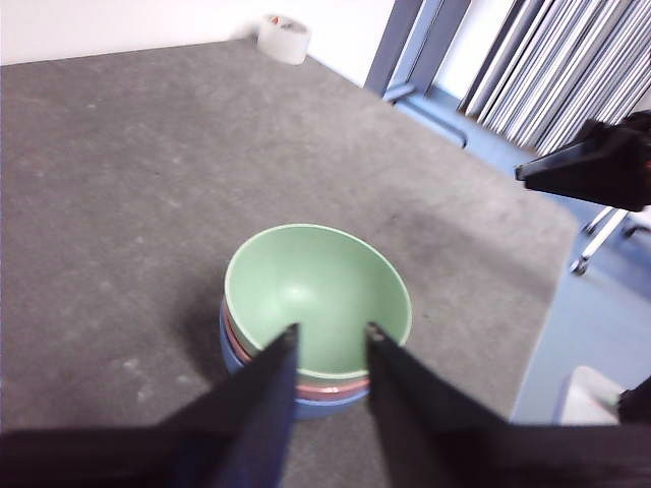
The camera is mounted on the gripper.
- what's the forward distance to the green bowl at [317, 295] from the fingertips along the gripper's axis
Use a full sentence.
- Along the tool axis, the green bowl at [317, 295] sits beyond the tool tip by 27.2 centimetres.
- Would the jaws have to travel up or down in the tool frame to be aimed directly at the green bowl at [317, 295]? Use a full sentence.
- For pointing at the green bowl at [317, 295], the required vertical shift in the tool frame is down.
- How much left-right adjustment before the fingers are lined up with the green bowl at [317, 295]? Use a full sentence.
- Centering the tool tip on the green bowl at [317, 295] calls for a sideways translation of 1.5 centimetres to the left.
